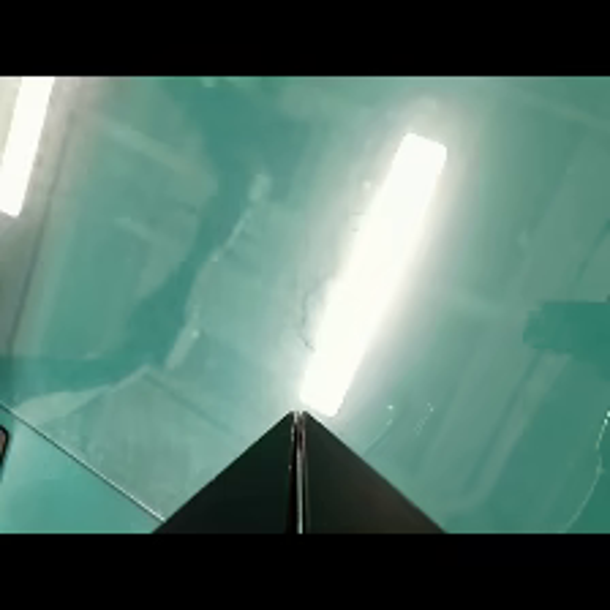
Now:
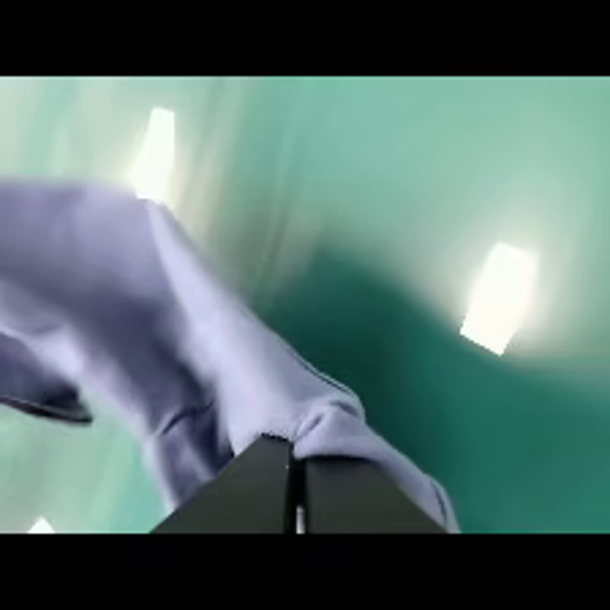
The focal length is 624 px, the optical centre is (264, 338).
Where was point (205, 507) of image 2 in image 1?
on the gripper
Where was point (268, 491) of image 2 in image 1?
on the gripper
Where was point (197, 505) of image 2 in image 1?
on the gripper
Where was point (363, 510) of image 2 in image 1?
on the gripper
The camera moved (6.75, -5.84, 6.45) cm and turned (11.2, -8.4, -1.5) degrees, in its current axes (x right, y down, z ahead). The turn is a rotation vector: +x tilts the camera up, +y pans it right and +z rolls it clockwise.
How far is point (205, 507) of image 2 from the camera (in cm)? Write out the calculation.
Same point in image 1: it moves with the camera, so can't triangulate
Depth ≈ 11.2 cm
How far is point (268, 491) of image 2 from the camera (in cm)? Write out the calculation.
Same point in image 1: it moves with the camera, so can't triangulate
Depth ≈ 12.1 cm
